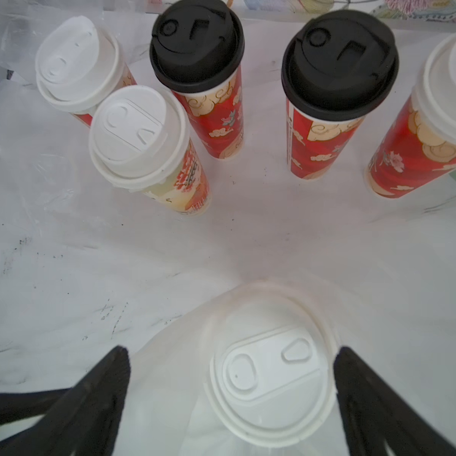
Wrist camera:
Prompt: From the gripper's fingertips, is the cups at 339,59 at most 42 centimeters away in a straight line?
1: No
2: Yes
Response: 2

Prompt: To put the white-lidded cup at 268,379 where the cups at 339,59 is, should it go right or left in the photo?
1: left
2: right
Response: 2

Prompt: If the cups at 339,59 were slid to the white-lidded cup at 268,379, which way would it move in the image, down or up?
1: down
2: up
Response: 1

